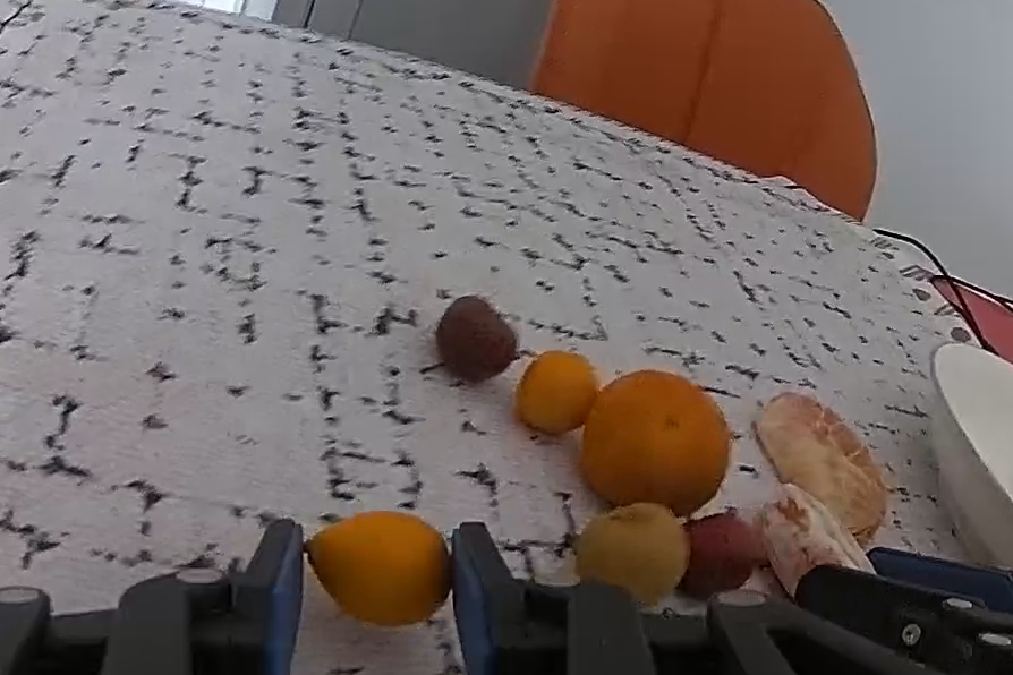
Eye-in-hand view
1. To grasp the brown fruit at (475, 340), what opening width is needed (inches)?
1.0
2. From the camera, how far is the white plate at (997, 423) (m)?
0.342
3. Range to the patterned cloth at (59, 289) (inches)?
8.7
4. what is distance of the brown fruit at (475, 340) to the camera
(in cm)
24.7
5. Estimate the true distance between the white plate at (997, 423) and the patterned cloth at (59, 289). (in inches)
16.6
